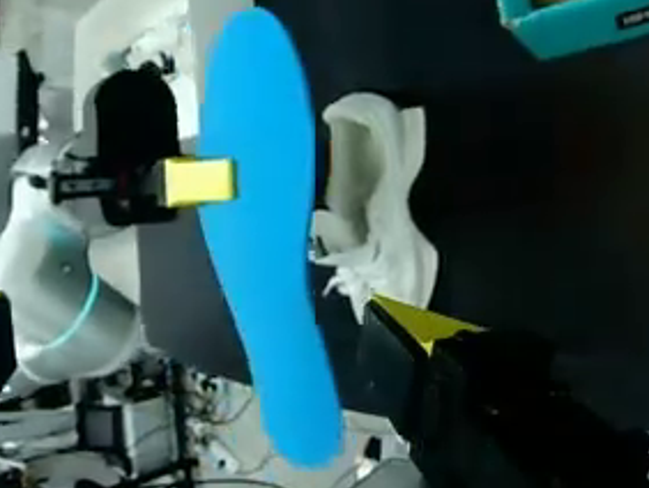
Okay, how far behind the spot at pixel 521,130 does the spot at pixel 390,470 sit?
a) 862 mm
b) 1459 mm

a)

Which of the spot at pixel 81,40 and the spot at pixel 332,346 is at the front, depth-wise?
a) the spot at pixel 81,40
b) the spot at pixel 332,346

b)

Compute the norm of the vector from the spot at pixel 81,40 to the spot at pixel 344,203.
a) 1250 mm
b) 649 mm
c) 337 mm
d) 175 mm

b)

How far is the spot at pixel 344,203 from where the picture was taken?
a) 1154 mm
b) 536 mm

b)

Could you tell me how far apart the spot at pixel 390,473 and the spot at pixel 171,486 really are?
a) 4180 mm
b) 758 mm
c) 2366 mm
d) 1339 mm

d)

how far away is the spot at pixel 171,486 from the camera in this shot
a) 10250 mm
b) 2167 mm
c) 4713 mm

b)

